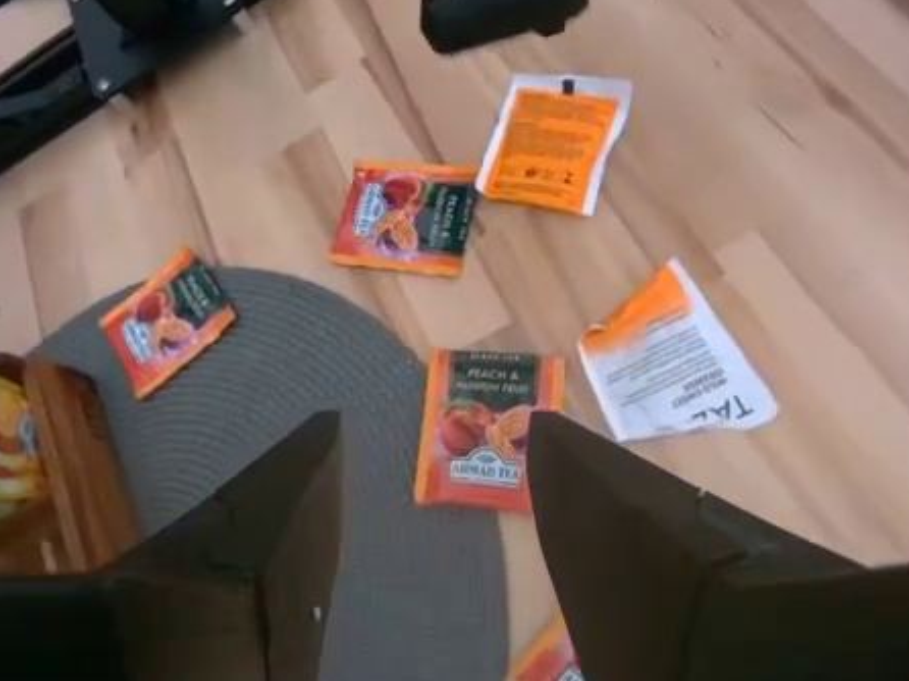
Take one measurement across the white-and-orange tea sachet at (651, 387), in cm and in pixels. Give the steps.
Physical size ≈ 6.4 cm
Endpoints: (608, 418), (729, 334)
Size in pixels = √((729 − 608)² + (418 − 334)²) = 147 px
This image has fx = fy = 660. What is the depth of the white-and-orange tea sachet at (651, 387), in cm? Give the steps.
Depth = focal length × physical size ÷ size in pixels = 660 × 6.4 ÷ 147 = 28.7 cm
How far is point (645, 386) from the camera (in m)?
0.29
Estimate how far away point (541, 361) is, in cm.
31.8
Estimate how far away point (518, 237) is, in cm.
34.5
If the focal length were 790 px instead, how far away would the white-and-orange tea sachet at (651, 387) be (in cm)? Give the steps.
Depth = focal length × physical size ÷ size in pixels = 790 × 6.4 ÷ 147 = 34.4 cm
